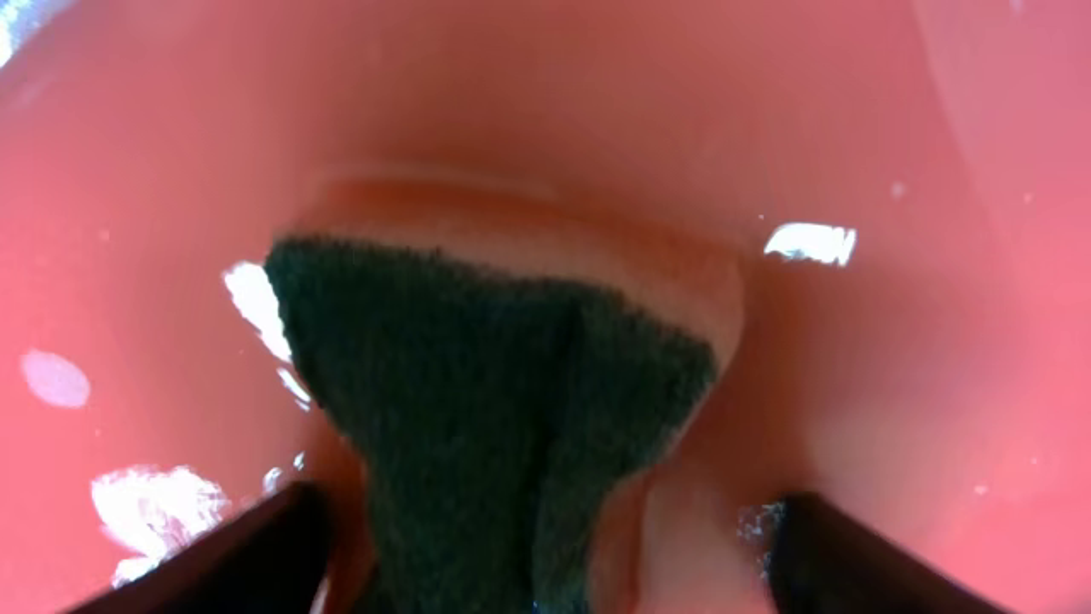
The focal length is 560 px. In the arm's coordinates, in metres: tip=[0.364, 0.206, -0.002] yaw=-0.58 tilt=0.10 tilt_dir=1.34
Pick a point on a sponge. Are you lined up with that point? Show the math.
Sponge: at (513, 330)
Where the gripper would land: (541, 504)
Offset right in the picture ~ -0.002 m
Offset up in the picture ~ 0.040 m
Picture right, in the arm's axes = (cos(yaw), sin(yaw)) = (cos(-0.58), sin(-0.58)) = (0.836, -0.548)
Picture up, in the arm's axes = (-sin(yaw), cos(yaw)) = (0.548, 0.836)
Move = offset right * picture right + offset up * picture up = -0.002 * (0.836, -0.548) + 0.040 * (0.548, 0.836) = (0.020, 0.035) m
Target = tip + move = (0.364, 0.206) + (0.020, 0.035) = (0.384, 0.241) m
Length of the move = sqrt(0.020**2 + 0.035**2) = 0.040 m
Lined up (within 0.02 m)? 0.040 >= 0.02, so no
